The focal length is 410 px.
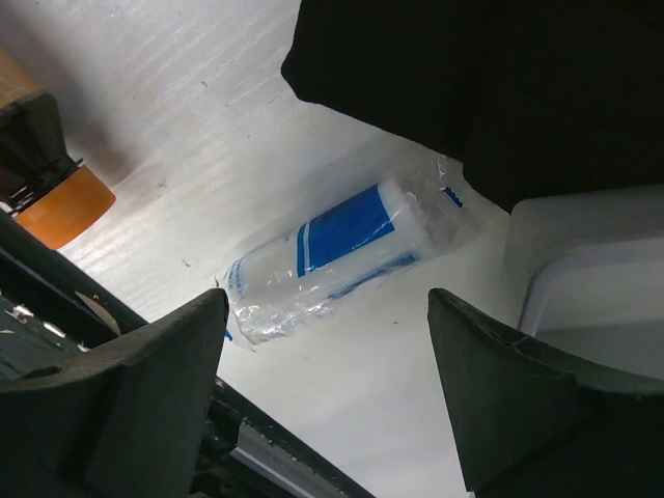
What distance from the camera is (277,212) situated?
0.555 ft

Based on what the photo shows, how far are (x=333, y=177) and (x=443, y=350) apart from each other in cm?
7.6

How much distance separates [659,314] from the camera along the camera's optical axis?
0.177 m

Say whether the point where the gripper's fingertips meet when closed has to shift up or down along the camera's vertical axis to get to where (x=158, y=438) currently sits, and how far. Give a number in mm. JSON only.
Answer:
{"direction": "down", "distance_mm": 25}

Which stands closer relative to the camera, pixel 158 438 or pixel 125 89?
pixel 158 438

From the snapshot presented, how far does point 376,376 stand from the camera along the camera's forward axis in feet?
0.765

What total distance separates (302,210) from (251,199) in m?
0.021

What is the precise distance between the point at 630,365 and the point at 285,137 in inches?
6.63

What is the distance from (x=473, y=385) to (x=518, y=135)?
76mm

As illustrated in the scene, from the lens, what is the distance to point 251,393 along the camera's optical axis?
24.2 centimetres

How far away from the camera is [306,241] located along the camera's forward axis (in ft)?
0.512

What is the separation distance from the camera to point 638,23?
98 mm

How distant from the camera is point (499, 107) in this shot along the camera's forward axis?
121mm

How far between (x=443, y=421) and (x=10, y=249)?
0.261m

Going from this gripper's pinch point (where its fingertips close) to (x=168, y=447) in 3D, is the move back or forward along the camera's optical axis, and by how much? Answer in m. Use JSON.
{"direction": "back", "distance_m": 0.054}

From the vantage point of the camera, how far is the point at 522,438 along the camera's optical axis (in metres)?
0.078

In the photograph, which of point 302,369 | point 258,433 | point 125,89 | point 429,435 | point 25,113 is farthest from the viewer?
point 258,433

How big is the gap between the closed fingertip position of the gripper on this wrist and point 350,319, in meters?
0.060

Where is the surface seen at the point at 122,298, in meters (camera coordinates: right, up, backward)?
(-0.102, -0.023, -0.197)

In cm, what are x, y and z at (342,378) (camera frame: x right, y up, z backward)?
(0.6, -7.4, -23.4)

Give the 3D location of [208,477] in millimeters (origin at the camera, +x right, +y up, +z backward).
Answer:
(-88, -161, -285)

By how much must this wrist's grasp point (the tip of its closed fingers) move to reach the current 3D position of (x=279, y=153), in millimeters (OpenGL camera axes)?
(-18, 54, -4)

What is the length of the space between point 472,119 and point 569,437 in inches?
3.85

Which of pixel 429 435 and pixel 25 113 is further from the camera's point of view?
pixel 429 435

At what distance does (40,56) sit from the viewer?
13.4cm

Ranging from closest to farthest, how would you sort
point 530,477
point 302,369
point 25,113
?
point 530,477
point 25,113
point 302,369
